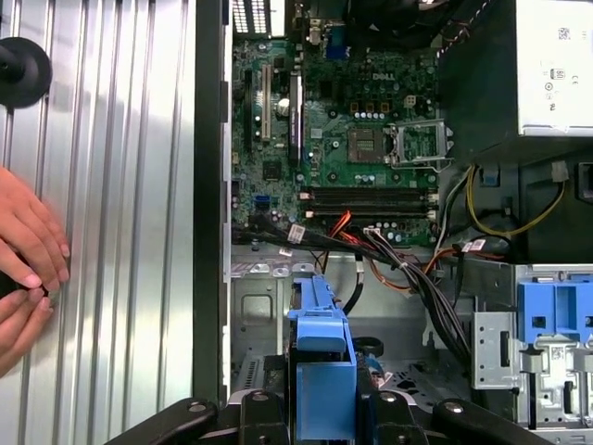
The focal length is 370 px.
Query: need distance the spot at (259, 311) to the blue carrier at (320, 356)
[centimetres]
Result: 31.4 cm
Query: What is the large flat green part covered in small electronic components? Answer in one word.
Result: Motherboard
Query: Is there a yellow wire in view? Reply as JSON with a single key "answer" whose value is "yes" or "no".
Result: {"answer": "yes"}
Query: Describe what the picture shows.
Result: A gripper holds a blue plastic part over an open desktop computer case with its circuit board and cables exposed, while a person's hands rest on a ridged metal surface to the left.
Query: If I'm looking through this camera, how far away is the surface at (270, 61), in centimetres?
Result: 43.2 cm
Query: Range to the blue carrier at (320, 356), in centimetres?
Result: 13.0 cm
Query: camera distance: the spot at (259, 311) less than the surface at (170, 424)? Answer yes or no.
Result: no
